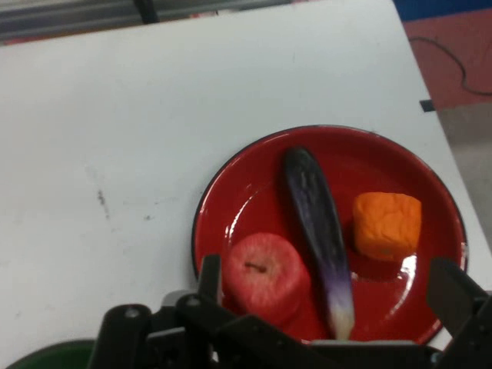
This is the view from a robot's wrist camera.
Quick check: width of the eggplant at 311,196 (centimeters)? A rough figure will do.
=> 3 centimeters
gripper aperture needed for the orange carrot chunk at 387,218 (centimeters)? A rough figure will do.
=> 5 centimeters
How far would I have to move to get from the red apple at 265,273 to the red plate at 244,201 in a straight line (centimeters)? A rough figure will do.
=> 12 centimeters
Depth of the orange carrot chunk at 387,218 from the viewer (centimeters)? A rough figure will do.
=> 40 centimeters
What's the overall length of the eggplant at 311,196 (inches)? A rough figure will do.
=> 7 inches
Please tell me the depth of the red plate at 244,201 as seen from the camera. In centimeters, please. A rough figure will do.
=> 48 centimeters
